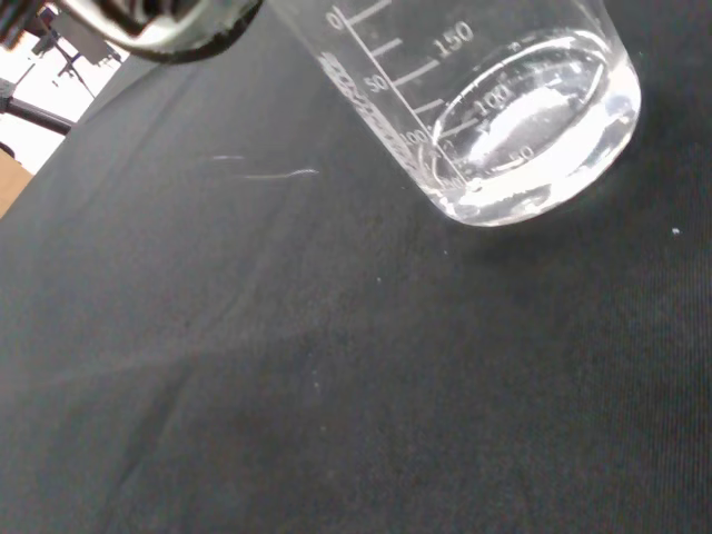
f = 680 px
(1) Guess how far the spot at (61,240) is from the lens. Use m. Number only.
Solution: 0.470
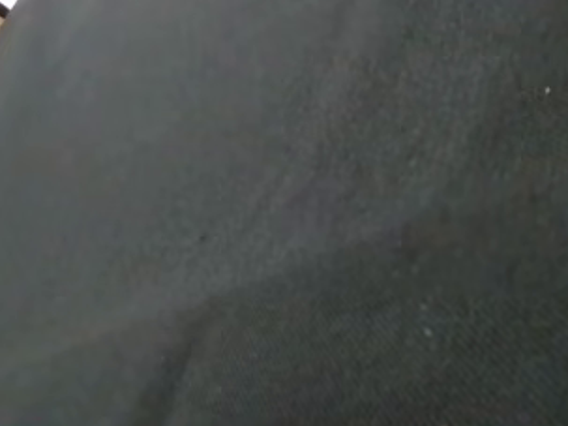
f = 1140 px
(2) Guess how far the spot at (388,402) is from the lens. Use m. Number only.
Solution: 0.150
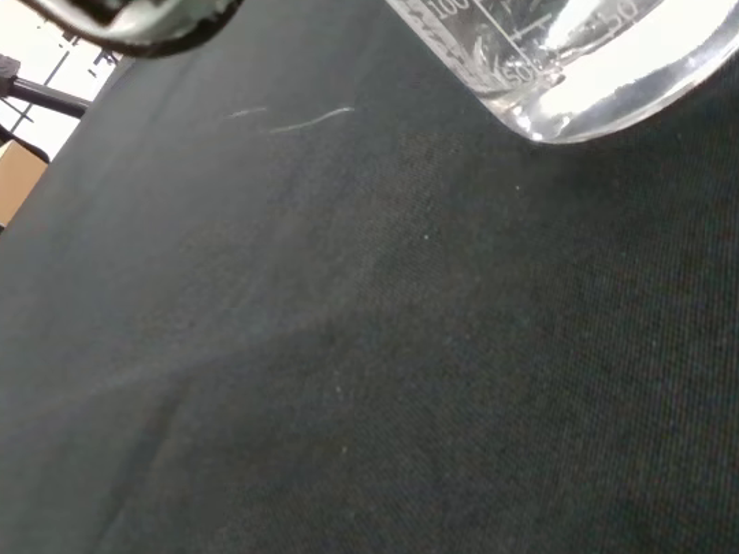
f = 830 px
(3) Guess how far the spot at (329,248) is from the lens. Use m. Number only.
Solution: 0.212
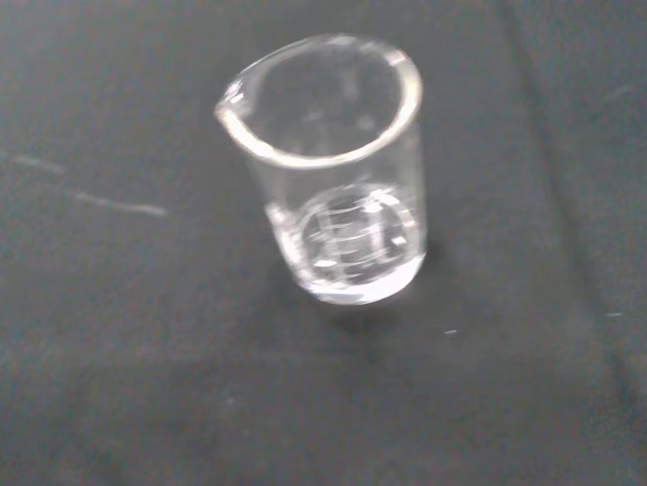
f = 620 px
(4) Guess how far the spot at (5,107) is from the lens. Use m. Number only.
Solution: 0.414
